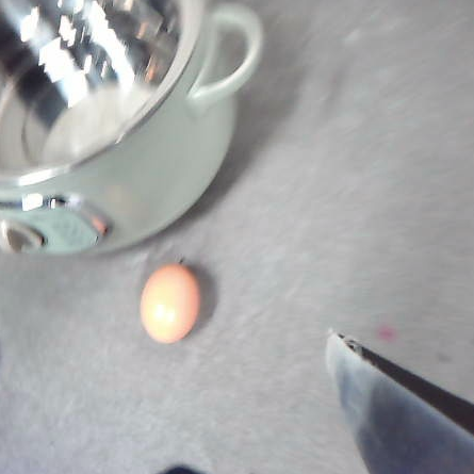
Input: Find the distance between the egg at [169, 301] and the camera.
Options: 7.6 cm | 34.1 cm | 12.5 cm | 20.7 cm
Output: 34.1 cm
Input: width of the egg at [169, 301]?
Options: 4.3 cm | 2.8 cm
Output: 4.3 cm
